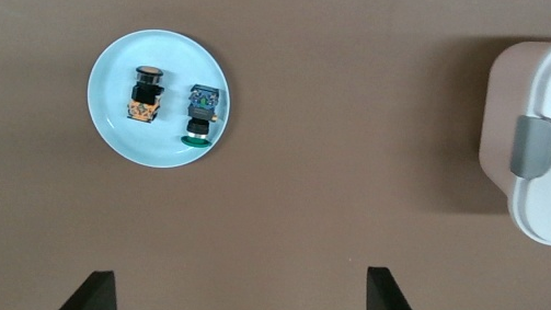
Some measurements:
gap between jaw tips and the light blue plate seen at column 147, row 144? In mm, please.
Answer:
The light blue plate seen at column 147, row 144 is located 450 mm from the end effector's fingertips.
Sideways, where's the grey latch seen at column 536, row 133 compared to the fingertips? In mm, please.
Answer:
Laterally, the grey latch seen at column 536, row 133 lies away from the gripper tips by 277 mm right.
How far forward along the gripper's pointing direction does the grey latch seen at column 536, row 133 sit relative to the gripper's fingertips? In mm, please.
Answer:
For the fingertips to be even with the grey latch seen at column 536, row 133, the arm must advance 263 mm.
